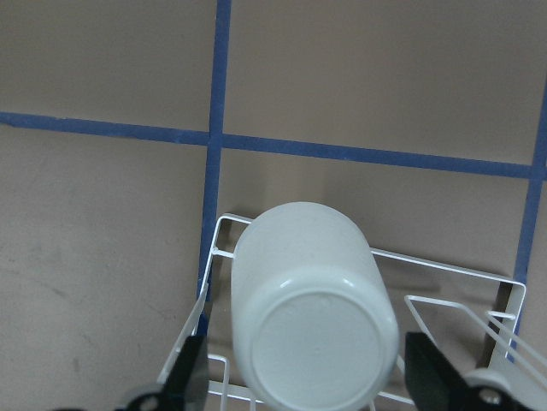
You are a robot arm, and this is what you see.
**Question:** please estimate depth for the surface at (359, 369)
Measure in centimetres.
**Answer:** About 13.4 centimetres.

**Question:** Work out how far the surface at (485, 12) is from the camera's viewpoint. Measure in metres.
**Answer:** About 0.272 metres.

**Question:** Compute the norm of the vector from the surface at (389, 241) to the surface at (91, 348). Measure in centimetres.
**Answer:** About 23.8 centimetres.

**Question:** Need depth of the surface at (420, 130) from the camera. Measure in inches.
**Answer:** About 11.1 inches.

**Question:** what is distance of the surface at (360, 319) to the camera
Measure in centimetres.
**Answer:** About 13.1 centimetres.

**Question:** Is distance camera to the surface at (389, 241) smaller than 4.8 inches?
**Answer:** Nope.

